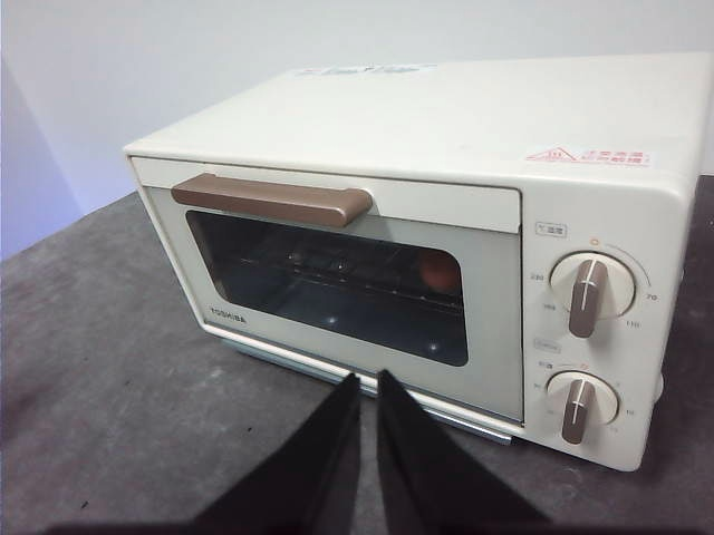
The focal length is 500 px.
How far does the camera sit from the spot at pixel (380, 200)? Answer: It's roughly 10.6 inches from the lens.
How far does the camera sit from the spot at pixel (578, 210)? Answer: It's roughly 8.5 inches from the lens.
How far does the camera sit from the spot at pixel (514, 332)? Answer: It's roughly 10.8 inches from the lens.
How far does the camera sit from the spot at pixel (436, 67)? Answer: It's roughly 16.2 inches from the lens.
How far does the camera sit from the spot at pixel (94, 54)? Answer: It's roughly 34.6 inches from the lens.
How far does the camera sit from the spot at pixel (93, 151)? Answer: It's roughly 40.6 inches from the lens.
